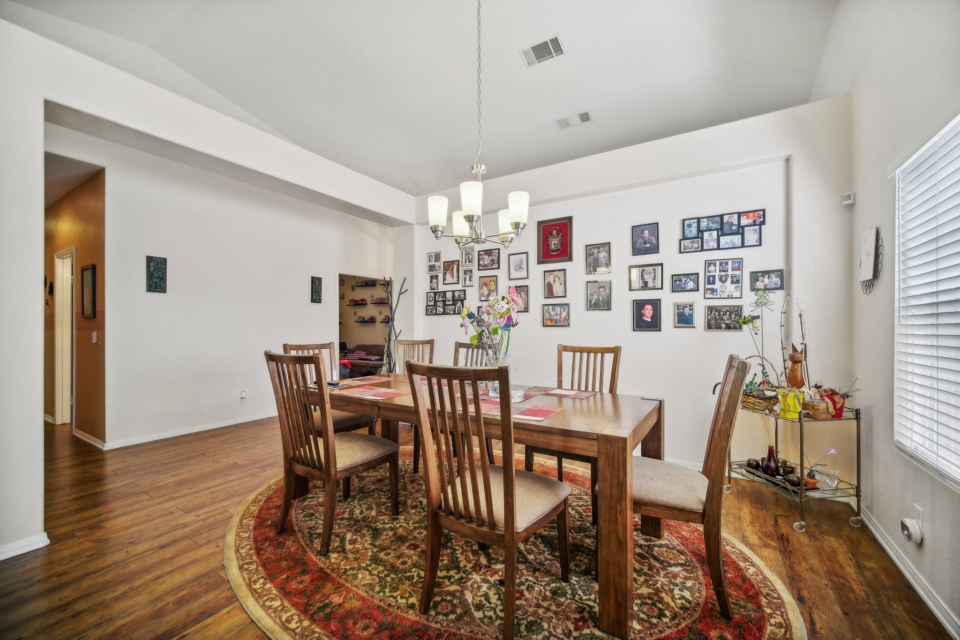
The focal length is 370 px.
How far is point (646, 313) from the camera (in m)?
3.26
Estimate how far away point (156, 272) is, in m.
3.88
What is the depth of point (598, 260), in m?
3.52
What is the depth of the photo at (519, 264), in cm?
387.0
